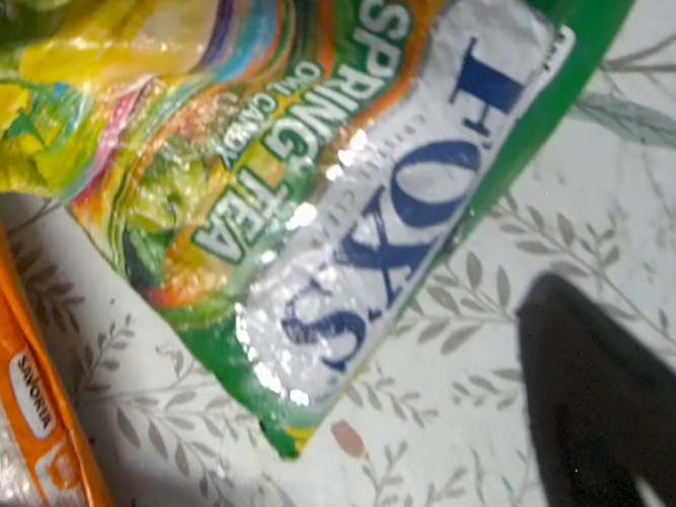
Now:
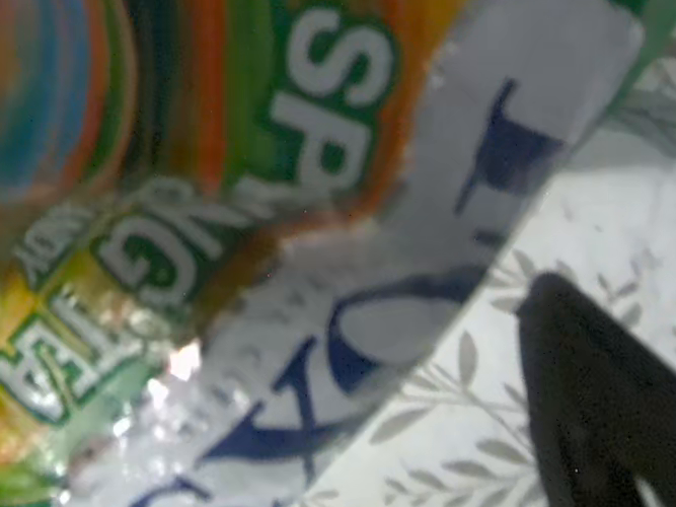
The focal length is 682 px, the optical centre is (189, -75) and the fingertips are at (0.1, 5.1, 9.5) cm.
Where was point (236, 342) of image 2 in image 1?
[341, 186]
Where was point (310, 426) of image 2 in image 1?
[385, 246]
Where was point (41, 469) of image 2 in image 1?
[229, 294]
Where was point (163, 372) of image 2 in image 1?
[301, 209]
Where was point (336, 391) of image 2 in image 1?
[399, 221]
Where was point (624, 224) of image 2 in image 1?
[599, 186]
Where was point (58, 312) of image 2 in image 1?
[242, 182]
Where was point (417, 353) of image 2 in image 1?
[442, 197]
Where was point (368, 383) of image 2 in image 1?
[417, 219]
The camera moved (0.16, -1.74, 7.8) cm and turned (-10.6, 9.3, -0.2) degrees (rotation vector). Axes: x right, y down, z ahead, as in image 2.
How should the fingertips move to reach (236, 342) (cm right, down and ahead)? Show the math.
In image 1: (341, 186)
Lens distortion: small
With the camera's turn undone = (341, 186) rotated by (10.6, -9.3, 0.2) degrees = (222, 46)
Parallax in y = 46 − 342 = -296 px
Pixels from centre = 46 − (-75) = 121 px
Depth = (focal length × move down − pixels from centre × move ahead) / parallax = (682 × (-1.74) − 121 × 7.8) / (-296) = (-1186.68 − 943.8) / (-296) = -2130.48 / (-296) = 7.2 cm
Right of the camera ≈ 0.5 cm
Down from the camera ≈ 4.1 cm
Offset = (right, down, depth) − fingertips = (0.5, 4.1, 7.2) − (0.1, 5.1, 9.5) = (0.4, -1.0, -2.3) cm
Is that point where the fingertips would close? no
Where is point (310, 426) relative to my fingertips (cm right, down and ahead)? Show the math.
In image 1: (385, 246)
Lens distortion: small
With the camera's turn undone = (385, 246) rotated by (10.6, -9.3, 0.2) degrees = (260, 96)
Parallax in y = 96 − 426 = -330 px
Pixels from centre = 96 − (-75) = 171 px
Depth = (focal length × move down − pixels from centre × move ahead) / parallax = (682 × (-1.74) − 171 × 7.8) / (-330) = (-1186.68 − 1333.8) / (-330) = -2520.48 / (-330) = 7.6 cm
Right of the camera ≈ 1.4 cm
Down from the camera ≈ 5.2 cm
Offset = (right, down, depth) − fingertips = (1.4, 5.2, 7.6) − (0.1, 5.1, 9.5) = (1.3, 0.1, -1.9) cm
Is that point where the fingertips would close? yes
